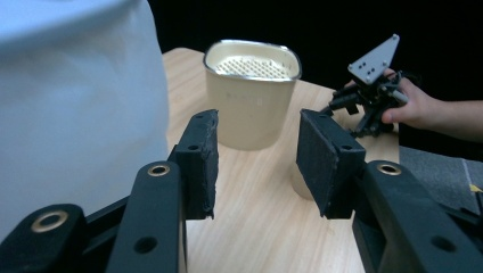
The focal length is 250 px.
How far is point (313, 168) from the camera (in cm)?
9.9
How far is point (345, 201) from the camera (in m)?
0.09
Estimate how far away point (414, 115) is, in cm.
40.3
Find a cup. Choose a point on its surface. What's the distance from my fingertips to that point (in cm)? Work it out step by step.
Where the fingertips would meet: at (263, 141), depth ~ 11.2 cm
Cup: at (254, 68), depth ~ 40.5 cm
Forward = object depth - fingertip depth = 40.5 - 11.2 = 29.3 cm
Right of the fingertips ~ 1.1 cm
Down from the fingertips ~ -11.3 cm
Distance = sqrt(forward**2 + right**2 + down**2) = sqrt(29.3**2 + 1.1**2 + (-11.3)**2) = 31.4 cm
